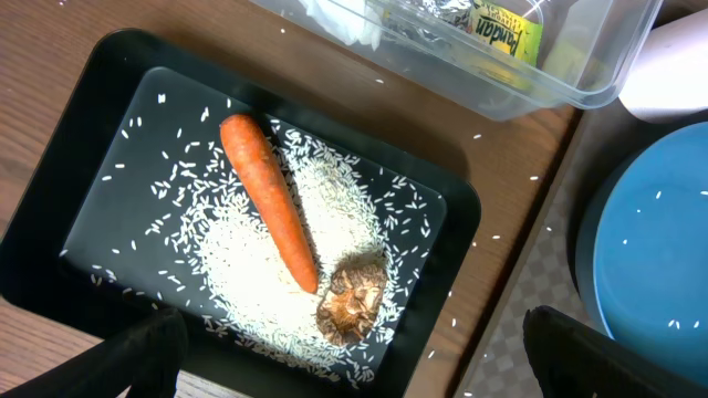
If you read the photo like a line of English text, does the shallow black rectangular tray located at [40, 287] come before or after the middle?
before
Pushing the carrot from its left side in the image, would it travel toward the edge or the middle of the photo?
the middle
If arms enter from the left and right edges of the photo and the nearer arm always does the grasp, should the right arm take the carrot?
no
